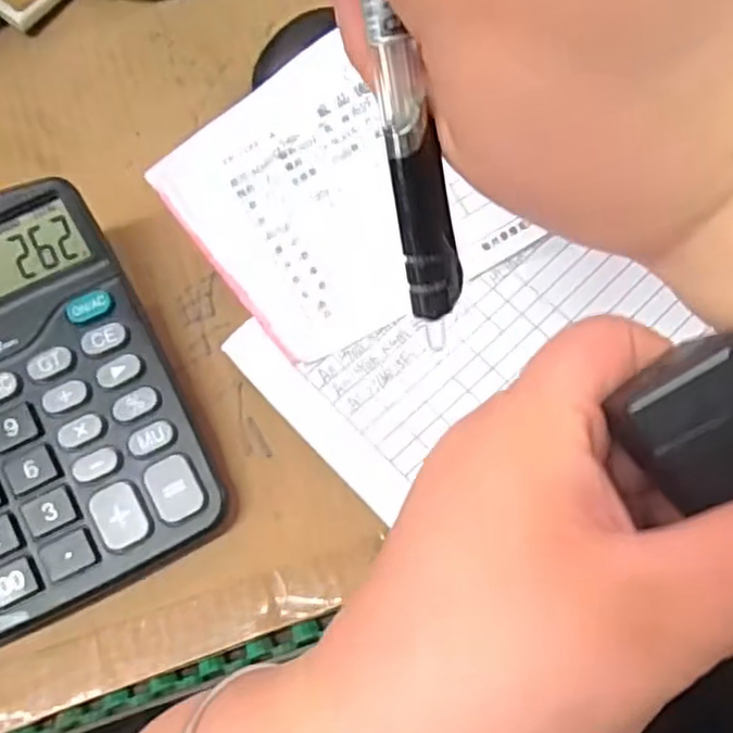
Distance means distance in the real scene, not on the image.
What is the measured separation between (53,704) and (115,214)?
198 mm

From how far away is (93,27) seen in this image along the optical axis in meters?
0.369

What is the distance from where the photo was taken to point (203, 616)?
26.3 cm

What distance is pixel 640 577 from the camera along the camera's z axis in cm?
12.4

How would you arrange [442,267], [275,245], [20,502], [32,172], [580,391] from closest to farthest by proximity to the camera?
1. [580,391]
2. [442,267]
3. [20,502]
4. [275,245]
5. [32,172]

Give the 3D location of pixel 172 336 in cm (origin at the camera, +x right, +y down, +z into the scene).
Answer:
(-7.9, -1.1, 30.7)

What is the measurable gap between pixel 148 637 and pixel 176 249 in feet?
0.517

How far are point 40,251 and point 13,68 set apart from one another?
0.129 metres

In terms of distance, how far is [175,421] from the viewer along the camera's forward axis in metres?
0.273

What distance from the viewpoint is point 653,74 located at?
150 millimetres

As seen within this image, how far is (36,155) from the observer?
34.4 centimetres

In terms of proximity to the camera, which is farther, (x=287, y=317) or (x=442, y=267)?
(x=287, y=317)

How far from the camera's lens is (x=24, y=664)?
26.2 cm

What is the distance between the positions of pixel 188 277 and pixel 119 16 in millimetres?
144

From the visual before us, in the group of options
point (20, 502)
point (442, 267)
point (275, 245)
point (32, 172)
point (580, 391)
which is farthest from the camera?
point (32, 172)

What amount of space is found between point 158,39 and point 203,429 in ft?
0.641

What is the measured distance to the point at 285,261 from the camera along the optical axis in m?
0.296

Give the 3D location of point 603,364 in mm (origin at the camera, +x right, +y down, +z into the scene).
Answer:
(52, 0, 160)

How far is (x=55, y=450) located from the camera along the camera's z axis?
27.0 centimetres

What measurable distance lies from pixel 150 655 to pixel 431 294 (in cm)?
16.7

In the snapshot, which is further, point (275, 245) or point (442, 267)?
point (275, 245)

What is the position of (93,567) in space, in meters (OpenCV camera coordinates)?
(-0.097, 0.073, 0.261)

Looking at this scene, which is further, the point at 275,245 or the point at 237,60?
the point at 237,60
